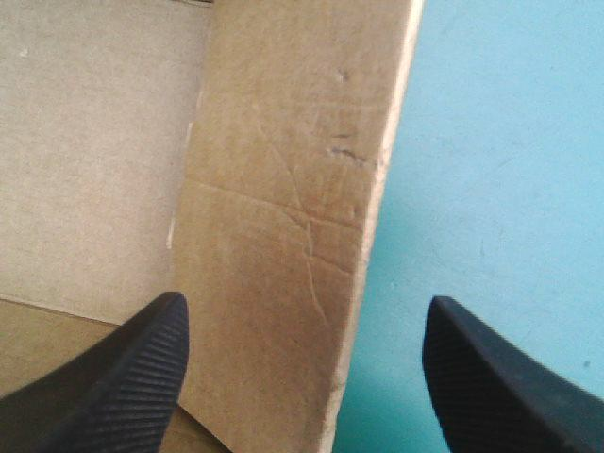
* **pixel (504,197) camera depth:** 9in.
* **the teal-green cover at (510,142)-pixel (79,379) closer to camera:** Pixel (79,379).
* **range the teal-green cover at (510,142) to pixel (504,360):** 6in.
